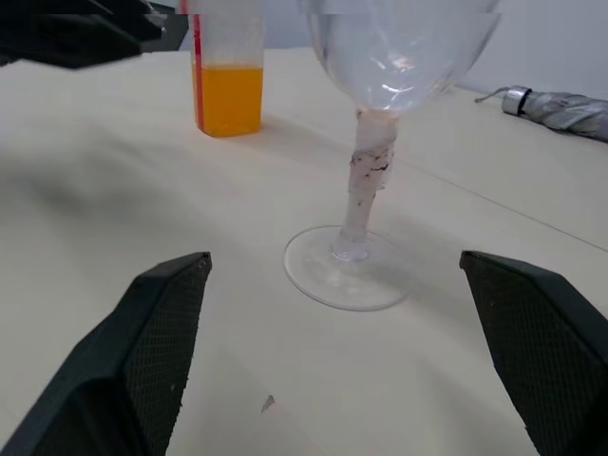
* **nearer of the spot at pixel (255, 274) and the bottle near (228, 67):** the spot at pixel (255, 274)
